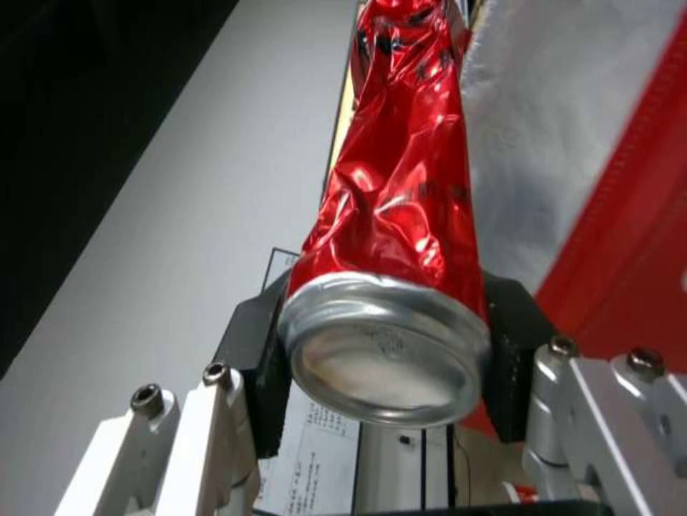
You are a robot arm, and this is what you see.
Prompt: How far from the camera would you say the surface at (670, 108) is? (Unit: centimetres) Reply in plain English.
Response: The z-distance from the camera to the surface at (670, 108) is 10.3 centimetres.

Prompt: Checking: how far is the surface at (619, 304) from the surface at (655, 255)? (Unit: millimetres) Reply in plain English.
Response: The distance of the surface at (619, 304) from the surface at (655, 255) is about 18 millimetres.

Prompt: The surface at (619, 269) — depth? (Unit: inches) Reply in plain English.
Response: From the viewpoint of this photo, the surface at (619, 269) is 4.7 inches away.

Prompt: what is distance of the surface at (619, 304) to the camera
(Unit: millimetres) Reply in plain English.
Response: Looking through the camera, the surface at (619, 304) is about 124 millimetres away.

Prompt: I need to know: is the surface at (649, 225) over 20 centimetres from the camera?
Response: no

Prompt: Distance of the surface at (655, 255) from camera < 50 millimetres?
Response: no

